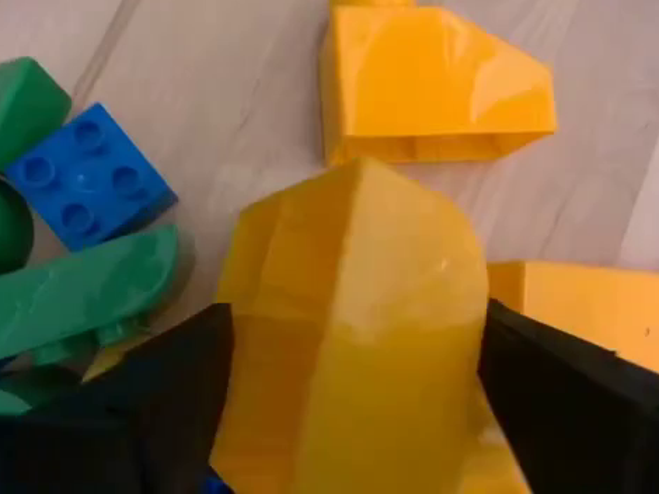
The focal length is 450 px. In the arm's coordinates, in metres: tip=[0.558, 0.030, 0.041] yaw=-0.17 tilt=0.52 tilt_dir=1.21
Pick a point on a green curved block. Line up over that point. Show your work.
Green curved block: at (42, 305)
Going straight down, the gripper lands at: (350, 320)
Offset right in the image: about -0.073 m
Offset up in the image: about 0.003 m
Image right, in the arm's axes = (cos(yaw), sin(yaw)) = (cos(-0.17), sin(-0.17)) = (0.986, -0.169)
Image up, in the arm's axes = (-sin(yaw), cos(yaw)) = (0.169, 0.986)
Move = offset right * image right + offset up * image up = -0.073 * (0.986, -0.169) + 0.003 * (0.169, 0.986) = (-0.071, 0.015) m
Target = tip + move = (0.558, 0.030) + (-0.071, 0.015) = (0.487, 0.045) m
Length of the move = sqrt((-0.071)^2 + 0.015^2) = 0.073 m
Lined up before moving (within 0.02 m)? 0.073 >= 0.02, so no
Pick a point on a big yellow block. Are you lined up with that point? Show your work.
Big yellow block: at (349, 312)
Going straight down, the gripper lands at: (350, 320)
Offset right in the image: about -0.006 m
Offset up in the image: about 0.002 m
Image right, in the arm's axes = (cos(yaw), sin(yaw)) = (cos(-0.17), sin(-0.17)) = (0.986, -0.169)
Image up, in the arm's axes = (-sin(yaw), cos(yaw)) = (0.169, 0.986)
Move = offset right * image right + offset up * image up = -0.006 * (0.986, -0.169) + 0.002 * (0.169, 0.986) = (-0.006, 0.003) m
Target = tip + move = (0.558, 0.030) + (-0.006, 0.003) = (0.552, 0.033) m
Length of the move = sqrt((-0.006)^2 + 0.003^2) = 0.007 m
Lined up (within 0.02 m)? 0.007 < 0.02, so yes
